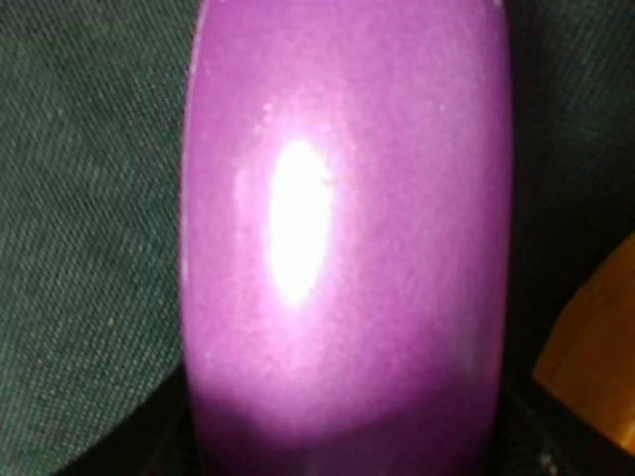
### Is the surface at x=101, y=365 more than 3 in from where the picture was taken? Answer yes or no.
Yes

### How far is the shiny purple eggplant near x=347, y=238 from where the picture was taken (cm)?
7.6 cm

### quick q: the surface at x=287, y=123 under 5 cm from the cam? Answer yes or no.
No

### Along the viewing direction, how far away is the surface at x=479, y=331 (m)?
0.084 m

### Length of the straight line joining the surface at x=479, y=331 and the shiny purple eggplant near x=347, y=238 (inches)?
0.9 in

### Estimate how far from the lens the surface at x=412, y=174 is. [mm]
76 mm

